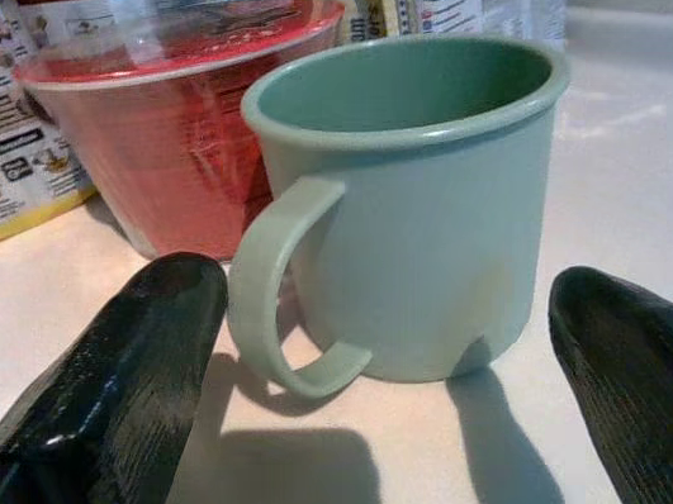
> I need to know if the surface at 418,110 is closer than 0.27 meters to the camera.
A: Yes B: No
A
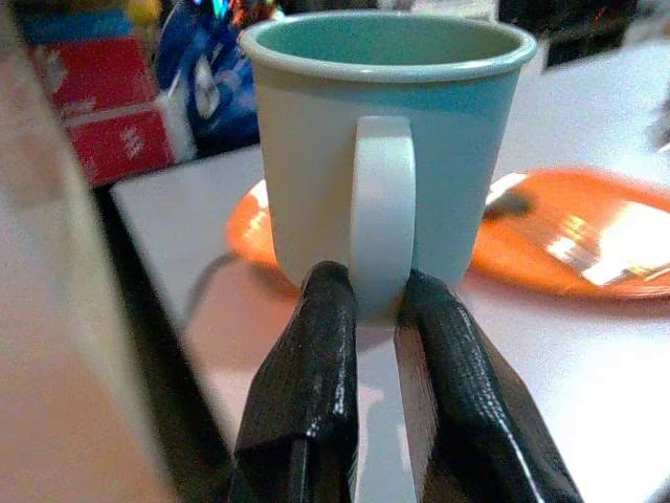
> I need to know if the surface at 617,326 is closer than 0.1 meters to the camera.
A: No B: Yes
A
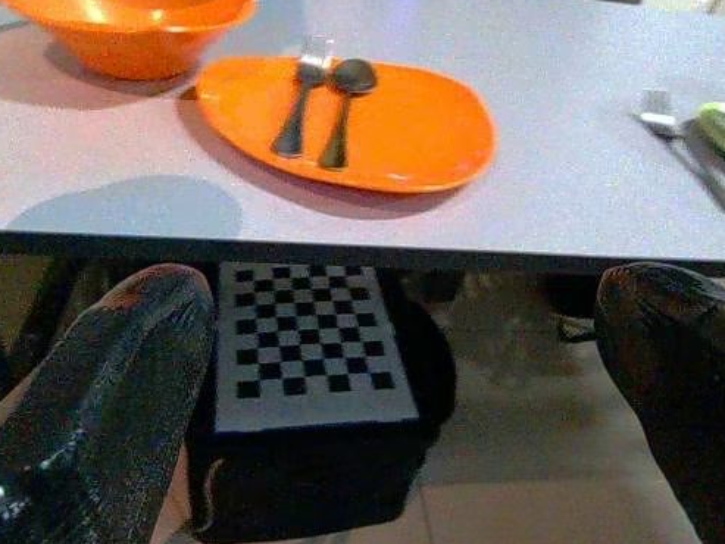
> I need to know if the surface at 472,134 is closer than 0.7 meters to the camera.
A: No B: Yes
B
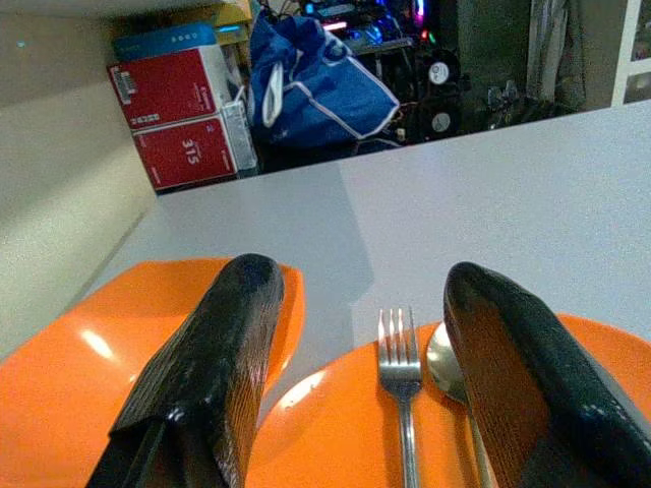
> I need to know if the surface at 599,339 is closer than 0.4 meters to the camera.
A: Yes B: No
A
